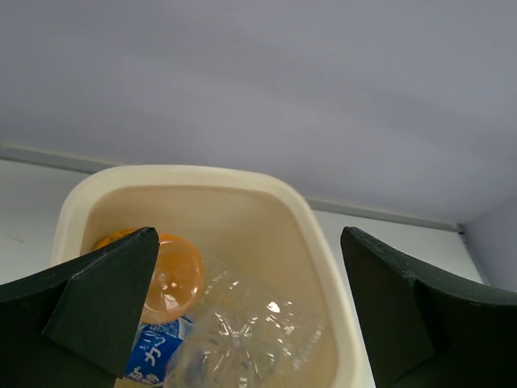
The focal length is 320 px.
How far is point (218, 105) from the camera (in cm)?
48.5
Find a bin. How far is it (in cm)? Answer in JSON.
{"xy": [245, 218], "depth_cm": 32.1}
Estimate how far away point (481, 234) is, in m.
0.87
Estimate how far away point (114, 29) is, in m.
0.38
